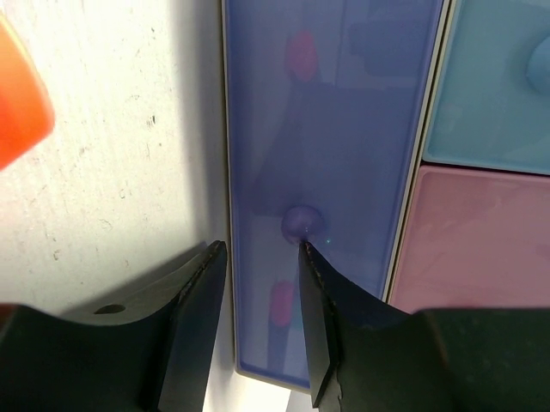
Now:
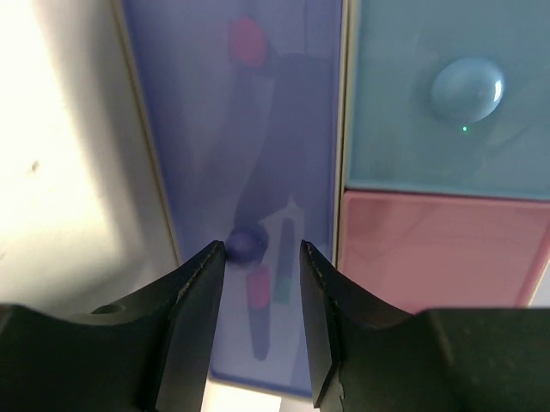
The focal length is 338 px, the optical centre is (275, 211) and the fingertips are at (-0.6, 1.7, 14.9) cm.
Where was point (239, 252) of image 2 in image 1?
[297, 226]
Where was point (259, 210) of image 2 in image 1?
[319, 187]
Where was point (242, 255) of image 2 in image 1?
[301, 228]
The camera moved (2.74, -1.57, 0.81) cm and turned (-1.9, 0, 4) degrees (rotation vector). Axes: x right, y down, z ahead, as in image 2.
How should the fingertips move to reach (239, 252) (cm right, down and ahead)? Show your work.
In image 1: (297, 226)
Lens distortion: small
With the camera's turn undone = (297, 226) rotated by (1.9, 0, -4) degrees = (298, 213)
Disparity in x = 298 - 239 = 59 px
Pixels from centre = 298 - 275 = 23 px
Depth = (focal length × move right - pixels from centre × move ahead) / disparity = (338 × 2.74 - 23 × 0.81) / 59 = (926.12 - 18.63) / 59 = 907.49 / 59 = 15.4 cm
Right of the camera = (x - centre x) × depth / focal length = (239 - 275) × 15.4 / 338 = -1.6 cm
Down from the camera = (y - centre y) × depth / focal length = (252 - 211) × 15.4 / 338 = 1.9 cm
From the fingertips = (right, down, depth) - fingertips = (-1.6, 1.9, 15.4) - (-0.6, 1.7, 14.9) = (-1.0, 0.2, 0.5) cm
Would closing now pinch that exact spot? yes
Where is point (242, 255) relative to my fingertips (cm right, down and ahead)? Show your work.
In image 1: (301, 228)
Lens distortion: small
With the camera's turn undone = (301, 228) rotated by (1.9, 0, -4) degrees = (302, 215)
Disparity in x = 302 - 242 = 60 px
Pixels from centre = 302 - 275 = 27 px
Depth = (focal length × move right - pixels from centre × move ahead) / disparity = (338 × 2.74 - 27 × 0.81) / 60 = (926.12 - 21.87) / 60 = 904.25 / 60 = 15.1 cm
Right of the camera = (x - centre x) × depth / focal length = (242 - 275) × 15.1 / 338 = -1.5 cm
Down from the camera = (y - centre y) × depth / focal length = (255 - 211) × 15.1 / 338 = 2.0 cm
From the fingertips = (right, down, depth) - fingertips = (-1.5, 2.0, 15.1) - (-0.6, 1.7, 14.9) = (-0.9, 0.3, 0.2) cm
Would closing now pinch that exact spot? yes
